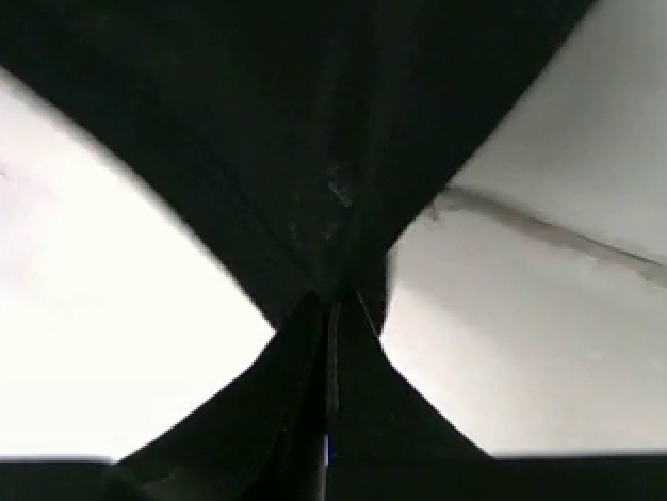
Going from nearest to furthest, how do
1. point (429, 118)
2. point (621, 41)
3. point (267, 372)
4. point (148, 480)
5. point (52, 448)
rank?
1. point (148, 480)
2. point (267, 372)
3. point (621, 41)
4. point (429, 118)
5. point (52, 448)

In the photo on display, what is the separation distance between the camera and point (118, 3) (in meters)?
0.234

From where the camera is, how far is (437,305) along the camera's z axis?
0.249 meters

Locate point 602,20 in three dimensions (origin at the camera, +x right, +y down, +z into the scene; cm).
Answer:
(6.4, -5.5, 19.4)

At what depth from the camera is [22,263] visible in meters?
0.418

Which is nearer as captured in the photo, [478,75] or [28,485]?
[28,485]

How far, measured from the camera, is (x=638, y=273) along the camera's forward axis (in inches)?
8.06

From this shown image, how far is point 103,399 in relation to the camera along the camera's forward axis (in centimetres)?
40.1

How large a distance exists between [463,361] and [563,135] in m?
0.076

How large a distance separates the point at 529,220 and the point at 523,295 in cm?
2.1

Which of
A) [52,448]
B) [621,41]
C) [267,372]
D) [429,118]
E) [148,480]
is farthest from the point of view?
[52,448]

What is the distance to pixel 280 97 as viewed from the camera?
0.748ft

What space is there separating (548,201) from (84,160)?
212mm

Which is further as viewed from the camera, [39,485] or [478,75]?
[478,75]

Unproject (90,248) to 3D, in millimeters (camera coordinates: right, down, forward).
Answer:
(-106, -1, 370)

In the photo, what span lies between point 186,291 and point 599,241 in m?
0.173

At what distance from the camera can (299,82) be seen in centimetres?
22.5

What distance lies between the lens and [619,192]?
0.205 meters

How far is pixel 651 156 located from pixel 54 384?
13.07 inches

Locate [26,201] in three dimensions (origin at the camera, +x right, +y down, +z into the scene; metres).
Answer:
(-0.144, -0.023, 0.397)

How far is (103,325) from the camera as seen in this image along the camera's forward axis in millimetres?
381

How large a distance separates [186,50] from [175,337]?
0.146 m

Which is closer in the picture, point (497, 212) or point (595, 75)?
point (595, 75)
